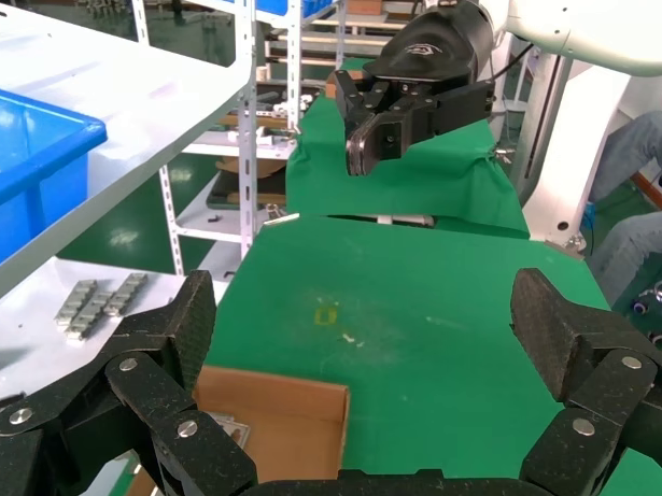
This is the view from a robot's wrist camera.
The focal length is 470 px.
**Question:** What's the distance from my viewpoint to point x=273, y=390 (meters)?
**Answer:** 0.517 meters

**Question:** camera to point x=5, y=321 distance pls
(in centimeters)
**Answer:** 81.3 centimeters

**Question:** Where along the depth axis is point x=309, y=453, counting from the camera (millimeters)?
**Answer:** 491 millimeters

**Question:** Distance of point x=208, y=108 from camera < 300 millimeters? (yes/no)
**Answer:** No

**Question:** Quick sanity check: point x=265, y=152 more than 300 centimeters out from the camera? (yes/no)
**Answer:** No

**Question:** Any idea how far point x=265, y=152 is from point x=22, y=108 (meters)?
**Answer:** 1.106 meters

